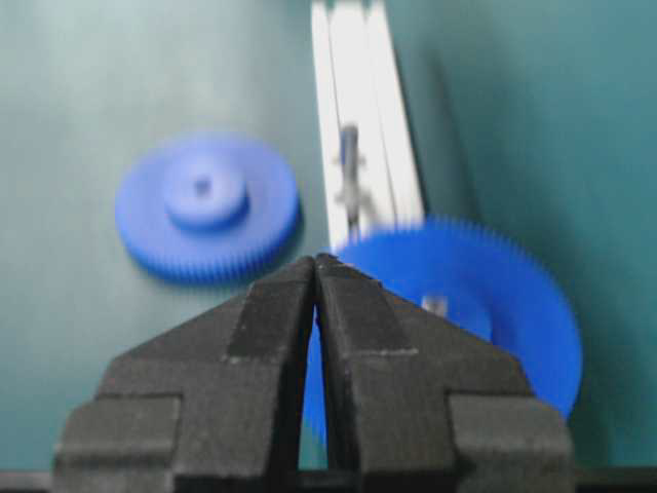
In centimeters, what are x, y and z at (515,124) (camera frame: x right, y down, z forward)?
(14.4, -9.9, 50.0)

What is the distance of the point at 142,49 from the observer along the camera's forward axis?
0.564 m

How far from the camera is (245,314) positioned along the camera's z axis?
0.108 meters

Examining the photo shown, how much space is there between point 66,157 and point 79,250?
9.0cm

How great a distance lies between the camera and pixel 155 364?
8.3 centimetres

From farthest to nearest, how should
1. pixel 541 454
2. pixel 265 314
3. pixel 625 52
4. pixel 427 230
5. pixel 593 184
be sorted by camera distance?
1. pixel 625 52
2. pixel 593 184
3. pixel 427 230
4. pixel 265 314
5. pixel 541 454

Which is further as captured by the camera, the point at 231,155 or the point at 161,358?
the point at 231,155

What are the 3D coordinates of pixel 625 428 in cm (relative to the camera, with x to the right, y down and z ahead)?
(16.3, 9.3, 36.0)

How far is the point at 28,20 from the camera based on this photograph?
0.593 metres

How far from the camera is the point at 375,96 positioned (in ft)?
1.642

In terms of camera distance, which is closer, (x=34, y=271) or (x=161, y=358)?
(x=161, y=358)

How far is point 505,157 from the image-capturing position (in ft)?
1.576

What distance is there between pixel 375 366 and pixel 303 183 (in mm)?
393

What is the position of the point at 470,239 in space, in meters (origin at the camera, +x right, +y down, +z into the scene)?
(0.082, -0.009, 0.372)

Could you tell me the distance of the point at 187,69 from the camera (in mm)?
547

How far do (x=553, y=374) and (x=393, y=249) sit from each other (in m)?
0.105

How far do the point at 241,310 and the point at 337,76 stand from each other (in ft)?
1.410

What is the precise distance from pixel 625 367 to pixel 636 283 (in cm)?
6.1

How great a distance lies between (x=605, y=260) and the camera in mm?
426

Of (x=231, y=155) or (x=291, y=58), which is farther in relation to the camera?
(x=291, y=58)

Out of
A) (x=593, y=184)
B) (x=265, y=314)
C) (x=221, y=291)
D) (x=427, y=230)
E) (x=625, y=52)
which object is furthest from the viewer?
(x=625, y=52)

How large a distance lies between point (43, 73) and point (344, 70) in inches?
9.79

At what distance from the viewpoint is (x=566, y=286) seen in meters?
0.414
